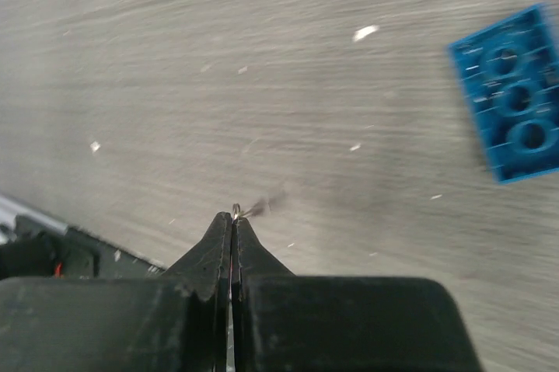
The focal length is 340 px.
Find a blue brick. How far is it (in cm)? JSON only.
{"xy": [518, 135], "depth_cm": 13.6}
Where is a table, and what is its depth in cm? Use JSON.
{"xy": [141, 92], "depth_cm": 29.9}
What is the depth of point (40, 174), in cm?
43.7
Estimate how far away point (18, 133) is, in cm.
46.2
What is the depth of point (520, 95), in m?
0.133
